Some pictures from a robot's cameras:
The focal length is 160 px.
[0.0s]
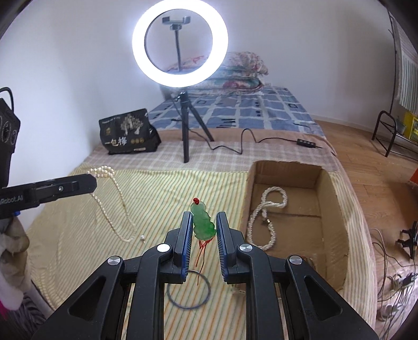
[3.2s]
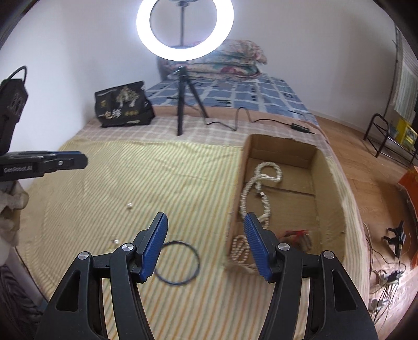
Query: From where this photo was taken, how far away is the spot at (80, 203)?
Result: 269 mm
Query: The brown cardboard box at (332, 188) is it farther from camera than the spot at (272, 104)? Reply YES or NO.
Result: NO
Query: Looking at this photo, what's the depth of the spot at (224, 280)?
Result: 180 mm
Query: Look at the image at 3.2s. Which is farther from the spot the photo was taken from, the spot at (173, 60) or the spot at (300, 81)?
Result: the spot at (300, 81)
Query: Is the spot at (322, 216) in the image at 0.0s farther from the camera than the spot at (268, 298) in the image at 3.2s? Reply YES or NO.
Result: YES
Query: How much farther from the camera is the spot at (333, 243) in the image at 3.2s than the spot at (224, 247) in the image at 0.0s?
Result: 87 mm
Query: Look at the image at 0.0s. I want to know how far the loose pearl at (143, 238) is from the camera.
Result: 274 mm
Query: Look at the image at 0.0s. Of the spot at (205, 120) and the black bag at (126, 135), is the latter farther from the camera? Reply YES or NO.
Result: NO
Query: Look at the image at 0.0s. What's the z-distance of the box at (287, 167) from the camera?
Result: 314 mm
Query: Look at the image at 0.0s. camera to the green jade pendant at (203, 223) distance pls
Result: 115 mm
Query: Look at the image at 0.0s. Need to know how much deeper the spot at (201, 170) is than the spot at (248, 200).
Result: 151 mm
